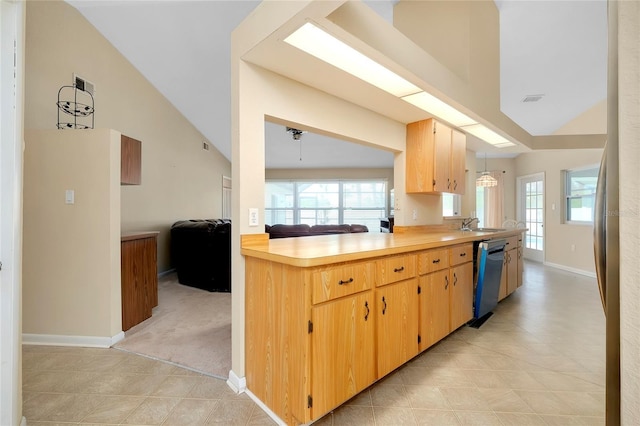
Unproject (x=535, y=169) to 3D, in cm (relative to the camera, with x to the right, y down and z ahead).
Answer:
(483, -98, 657)

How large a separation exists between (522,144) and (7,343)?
5.26 metres

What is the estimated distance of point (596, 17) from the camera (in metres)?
3.02

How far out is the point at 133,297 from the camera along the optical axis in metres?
2.84

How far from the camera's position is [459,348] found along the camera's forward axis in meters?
2.43

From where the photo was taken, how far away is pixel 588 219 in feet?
17.7

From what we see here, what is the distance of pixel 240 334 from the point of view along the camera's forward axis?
1853mm

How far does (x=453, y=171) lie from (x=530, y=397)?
2.25 m

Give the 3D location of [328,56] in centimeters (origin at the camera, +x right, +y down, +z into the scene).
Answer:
(5, -96, 179)

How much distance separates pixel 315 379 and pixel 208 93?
4.93 metres

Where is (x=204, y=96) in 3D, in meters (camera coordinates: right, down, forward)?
(-2.00, -2.02, 5.07)

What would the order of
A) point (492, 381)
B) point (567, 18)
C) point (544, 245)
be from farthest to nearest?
point (544, 245) → point (567, 18) → point (492, 381)

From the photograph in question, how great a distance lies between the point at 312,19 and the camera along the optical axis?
4.57 feet

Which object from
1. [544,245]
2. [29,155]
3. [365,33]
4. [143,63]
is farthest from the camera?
[544,245]

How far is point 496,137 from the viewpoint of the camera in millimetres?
3664

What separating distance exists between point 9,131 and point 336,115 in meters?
1.93

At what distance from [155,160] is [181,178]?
0.84 metres

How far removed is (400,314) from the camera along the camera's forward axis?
1892mm

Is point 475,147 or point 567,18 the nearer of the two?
point 567,18

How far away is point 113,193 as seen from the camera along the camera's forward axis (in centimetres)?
251

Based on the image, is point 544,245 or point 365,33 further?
point 544,245

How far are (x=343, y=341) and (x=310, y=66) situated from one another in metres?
1.67

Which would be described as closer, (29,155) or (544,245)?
(29,155)
